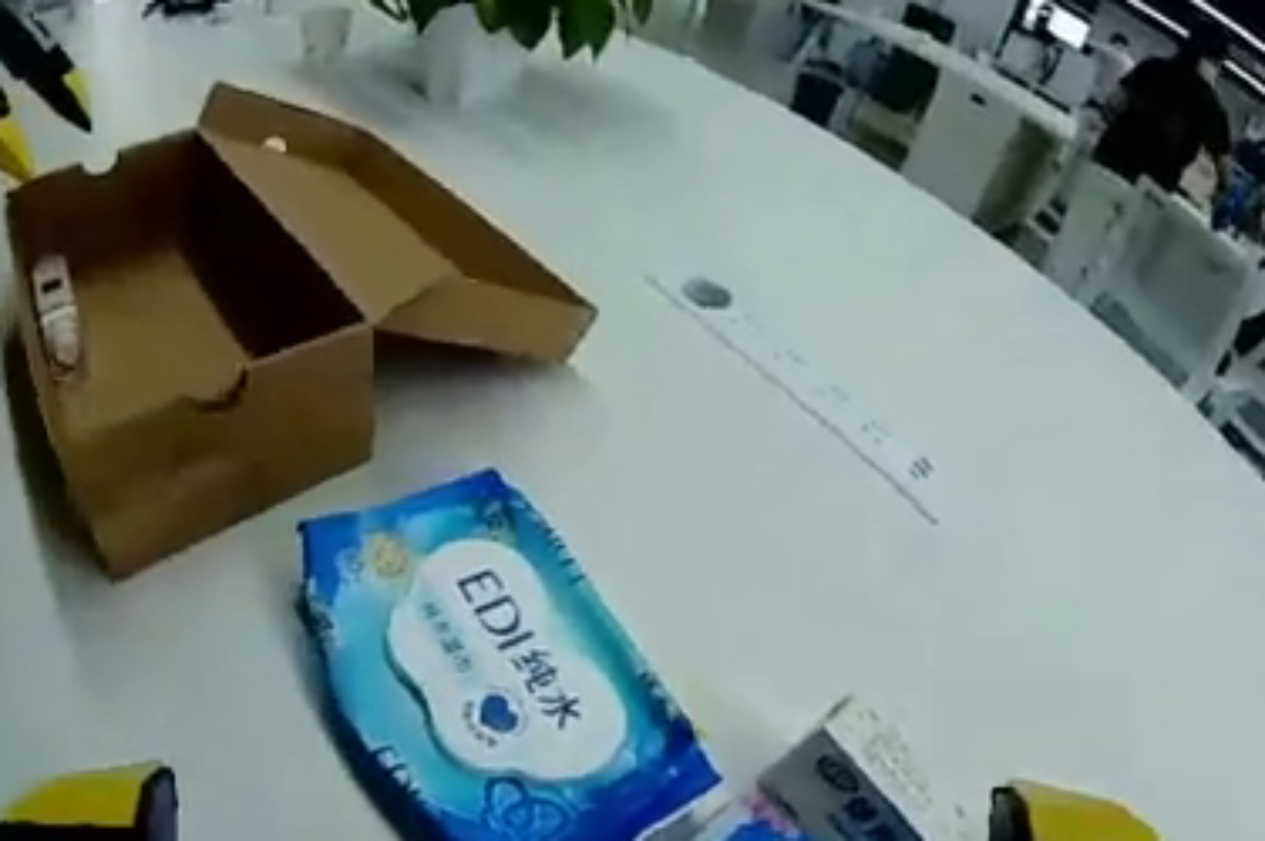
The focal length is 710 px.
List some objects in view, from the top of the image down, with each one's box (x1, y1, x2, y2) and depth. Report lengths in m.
- white paper cup: [299, 7, 353, 67], 0.739 m
- brown cardboard box: [7, 84, 595, 575], 0.425 m
- white office chair: [1040, 155, 1141, 299], 2.007 m
- small white object: [30, 256, 81, 370], 0.359 m
- white ruler: [646, 272, 942, 528], 0.541 m

